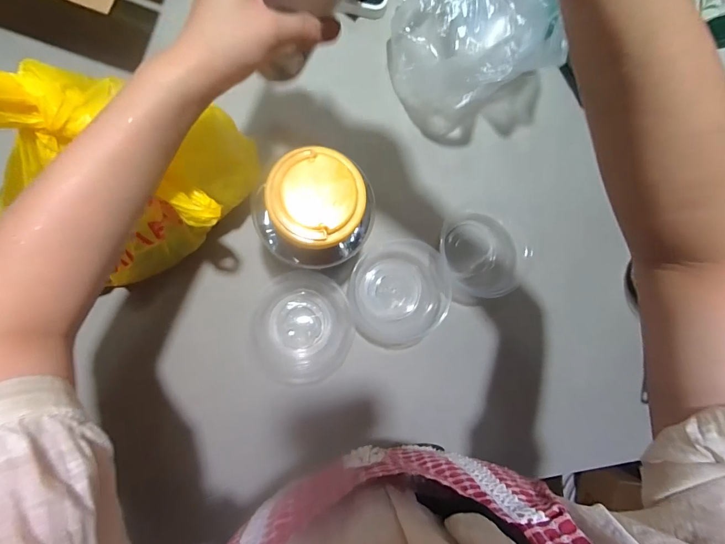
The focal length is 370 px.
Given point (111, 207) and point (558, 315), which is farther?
point (558, 315)

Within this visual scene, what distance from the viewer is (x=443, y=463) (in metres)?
0.303

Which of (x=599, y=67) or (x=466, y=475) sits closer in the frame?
(x=599, y=67)

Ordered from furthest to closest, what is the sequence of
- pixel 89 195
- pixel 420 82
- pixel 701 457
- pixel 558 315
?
pixel 558 315 > pixel 420 82 > pixel 89 195 > pixel 701 457

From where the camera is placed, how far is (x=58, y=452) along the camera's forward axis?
7.63 inches

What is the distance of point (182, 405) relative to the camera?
1.621 feet

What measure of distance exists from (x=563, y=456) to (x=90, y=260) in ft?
2.258

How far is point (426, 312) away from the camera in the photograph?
1.802 feet

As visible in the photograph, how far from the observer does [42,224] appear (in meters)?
0.242

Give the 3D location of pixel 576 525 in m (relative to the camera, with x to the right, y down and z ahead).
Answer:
(0.125, 0.148, 0.218)

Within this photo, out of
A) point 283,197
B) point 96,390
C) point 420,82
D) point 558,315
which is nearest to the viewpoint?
point 283,197

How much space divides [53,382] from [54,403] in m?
0.016

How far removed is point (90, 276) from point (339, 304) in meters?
0.314

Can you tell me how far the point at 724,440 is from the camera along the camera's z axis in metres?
0.180

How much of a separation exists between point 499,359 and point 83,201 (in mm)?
546

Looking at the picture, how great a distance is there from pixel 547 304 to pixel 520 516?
17.77 inches

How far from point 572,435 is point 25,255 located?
71.1cm

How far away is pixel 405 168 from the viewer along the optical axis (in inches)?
21.82

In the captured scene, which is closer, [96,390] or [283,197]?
[283,197]

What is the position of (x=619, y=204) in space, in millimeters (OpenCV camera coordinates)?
(181, -47, 262)

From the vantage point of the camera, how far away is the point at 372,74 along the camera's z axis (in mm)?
618

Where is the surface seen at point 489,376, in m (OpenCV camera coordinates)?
(0.193, 0.159, 0.567)

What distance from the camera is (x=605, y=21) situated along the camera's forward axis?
7.23 inches
